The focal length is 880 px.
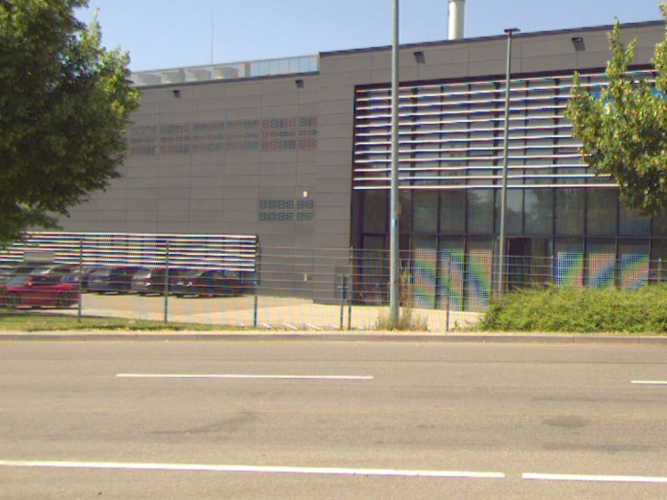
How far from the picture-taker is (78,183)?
65.6ft

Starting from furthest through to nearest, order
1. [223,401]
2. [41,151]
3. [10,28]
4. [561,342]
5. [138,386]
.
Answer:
[41,151] > [10,28] > [561,342] > [138,386] > [223,401]

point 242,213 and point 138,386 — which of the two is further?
point 242,213

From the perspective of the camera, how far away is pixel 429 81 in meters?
41.0

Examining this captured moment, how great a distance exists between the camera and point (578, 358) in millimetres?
10618

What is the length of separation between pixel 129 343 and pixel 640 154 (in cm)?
855

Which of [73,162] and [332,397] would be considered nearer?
[332,397]

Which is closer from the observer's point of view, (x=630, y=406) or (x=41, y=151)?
(x=630, y=406)

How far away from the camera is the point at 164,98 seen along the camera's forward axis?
174ft

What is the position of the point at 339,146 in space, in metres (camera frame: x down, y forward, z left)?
(-4.72, 41.99, -0.37)

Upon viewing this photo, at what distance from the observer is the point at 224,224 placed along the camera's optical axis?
165 feet

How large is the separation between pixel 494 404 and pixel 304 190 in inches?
1558

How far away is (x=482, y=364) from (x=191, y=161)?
43114 millimetres

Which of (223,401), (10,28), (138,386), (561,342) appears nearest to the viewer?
(223,401)

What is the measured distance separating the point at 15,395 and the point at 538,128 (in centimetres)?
3066

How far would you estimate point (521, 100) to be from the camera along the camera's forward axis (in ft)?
122

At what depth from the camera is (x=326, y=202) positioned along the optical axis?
42432 mm

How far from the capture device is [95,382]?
373 inches

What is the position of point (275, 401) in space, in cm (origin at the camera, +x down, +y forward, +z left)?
(136, 834, 52)

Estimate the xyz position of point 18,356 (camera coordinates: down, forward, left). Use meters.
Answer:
(1.28, 11.44, 3.86)

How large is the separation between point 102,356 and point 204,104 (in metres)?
41.1

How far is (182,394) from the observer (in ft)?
28.8

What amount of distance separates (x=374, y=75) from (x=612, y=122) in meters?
27.7
